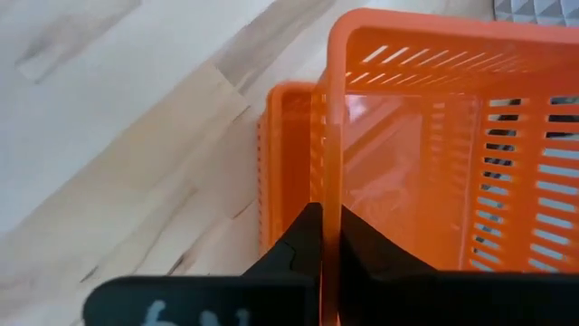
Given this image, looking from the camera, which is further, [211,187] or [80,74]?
[211,187]

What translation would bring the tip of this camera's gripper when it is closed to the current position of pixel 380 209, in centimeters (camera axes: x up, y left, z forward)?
(-1.0, -4.6, 7.5)

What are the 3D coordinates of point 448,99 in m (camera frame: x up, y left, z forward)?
(0.041, -0.101, 0.186)

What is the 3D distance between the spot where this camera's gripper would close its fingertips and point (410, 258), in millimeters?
48

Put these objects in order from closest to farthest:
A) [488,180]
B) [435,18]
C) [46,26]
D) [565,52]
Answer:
[435,18] → [565,52] → [46,26] → [488,180]

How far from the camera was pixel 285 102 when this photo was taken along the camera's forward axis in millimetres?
159

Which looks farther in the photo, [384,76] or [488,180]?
[488,180]

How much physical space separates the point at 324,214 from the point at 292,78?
16.3cm

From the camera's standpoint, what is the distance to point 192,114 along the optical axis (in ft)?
0.627

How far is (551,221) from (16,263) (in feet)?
0.946

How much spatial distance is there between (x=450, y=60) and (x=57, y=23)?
0.195 meters

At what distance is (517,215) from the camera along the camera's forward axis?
0.171 metres

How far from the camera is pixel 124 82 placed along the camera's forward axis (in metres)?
0.171

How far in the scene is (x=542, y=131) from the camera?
6.15 inches

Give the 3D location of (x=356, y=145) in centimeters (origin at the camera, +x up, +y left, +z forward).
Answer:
(1.1, -4.0, 17.6)

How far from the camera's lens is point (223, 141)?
20.2 centimetres

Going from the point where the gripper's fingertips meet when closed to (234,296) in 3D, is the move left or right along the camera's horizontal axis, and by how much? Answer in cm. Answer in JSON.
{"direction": "left", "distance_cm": 1.7}

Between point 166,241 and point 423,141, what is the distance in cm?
17.9

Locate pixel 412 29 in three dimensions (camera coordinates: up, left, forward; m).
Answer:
(0.040, -0.036, 0.086)

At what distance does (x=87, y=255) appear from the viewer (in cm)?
17.2

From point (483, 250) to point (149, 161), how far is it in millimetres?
220

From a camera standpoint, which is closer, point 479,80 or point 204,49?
point 479,80

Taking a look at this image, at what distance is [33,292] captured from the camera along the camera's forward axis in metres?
0.161

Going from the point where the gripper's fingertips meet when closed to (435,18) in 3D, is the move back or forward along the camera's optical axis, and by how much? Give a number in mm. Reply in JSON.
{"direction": "back", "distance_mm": 22}

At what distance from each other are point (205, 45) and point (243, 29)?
3.0 centimetres

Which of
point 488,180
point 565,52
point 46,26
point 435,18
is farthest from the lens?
point 488,180

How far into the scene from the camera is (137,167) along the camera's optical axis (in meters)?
0.179
